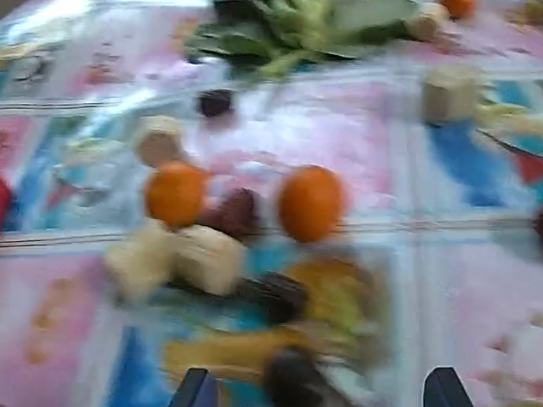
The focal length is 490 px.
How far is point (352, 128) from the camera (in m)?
0.27
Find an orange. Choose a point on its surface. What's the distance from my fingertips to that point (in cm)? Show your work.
Where the fingertips would meet: pixel (321, 392), depth ≈ 12.9 cm
Orange: pixel (312, 197), depth ≈ 20.4 cm
Forward = object depth − fingertip depth = 20.4 − 12.9 = 7.5 cm
Right of the fingertips ≈ -0.3 cm
Down from the fingertips ≈ -6.2 cm
Total distance = √(forward² + right² + down²) = √(7.5² + (-0.3)² + (-6.2)²) = 9.7 cm
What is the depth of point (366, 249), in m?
0.22
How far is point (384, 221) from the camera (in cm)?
22.8
